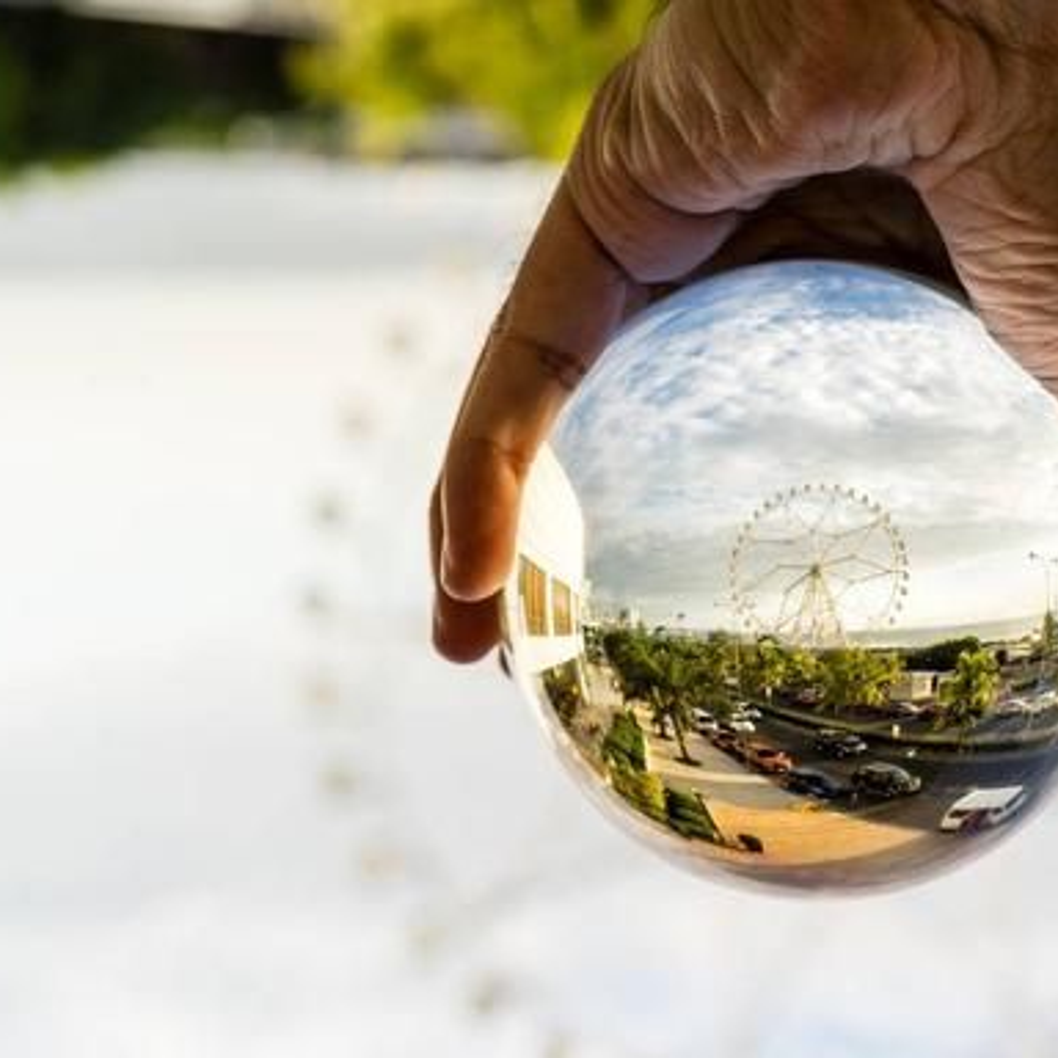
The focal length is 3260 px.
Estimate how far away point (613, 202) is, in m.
0.533
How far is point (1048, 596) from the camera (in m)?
0.511
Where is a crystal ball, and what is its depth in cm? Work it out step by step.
Position in the image: (816, 582)
Edge pixels: (723, 279), (905, 880)
Span in the image = sqrt((905 - 723)^2 + (880 - 279)^2) = 628 px
Real span: about 9.8 cm
Depth = focal length * real span / span in the image = 3260 * 9.8 / 628 = 50.9 cm
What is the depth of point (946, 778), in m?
0.515
